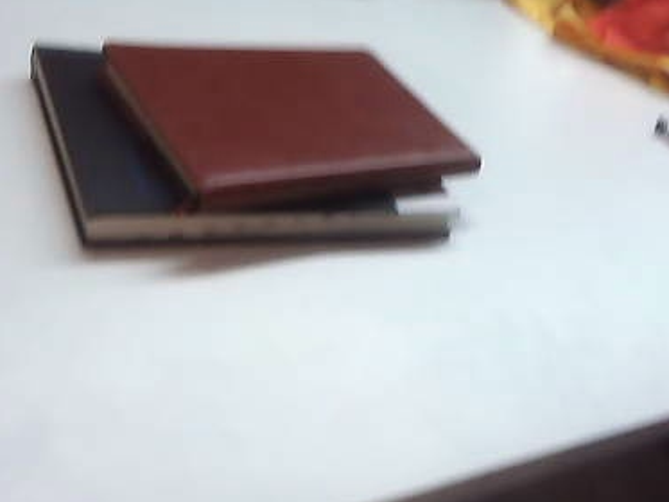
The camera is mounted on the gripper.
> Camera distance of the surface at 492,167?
0.648 m
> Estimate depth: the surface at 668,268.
0.612 m
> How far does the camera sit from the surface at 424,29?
0.838 m
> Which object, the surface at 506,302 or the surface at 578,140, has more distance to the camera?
the surface at 578,140
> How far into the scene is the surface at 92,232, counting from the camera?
0.428 m
